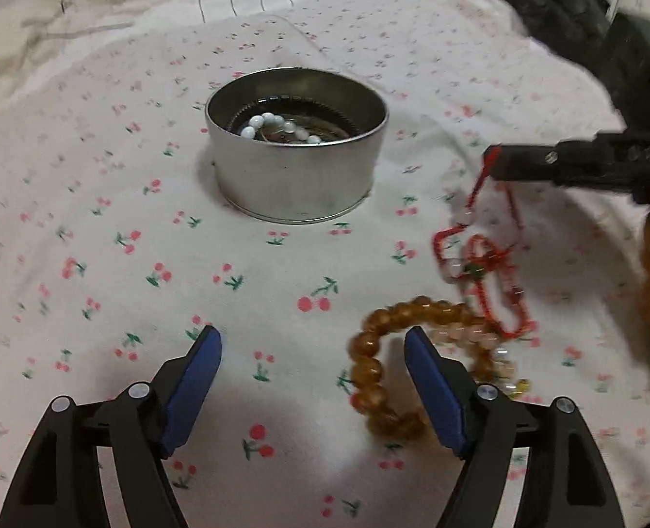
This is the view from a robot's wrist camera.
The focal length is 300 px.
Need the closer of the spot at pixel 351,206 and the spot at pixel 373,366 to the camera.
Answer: spot at pixel 373,366
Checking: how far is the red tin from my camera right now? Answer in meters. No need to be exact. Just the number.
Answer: Not visible.
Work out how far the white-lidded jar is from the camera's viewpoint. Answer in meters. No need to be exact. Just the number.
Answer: White-lidded jar not found.
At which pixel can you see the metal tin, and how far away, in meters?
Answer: 296,170, 0.13 m
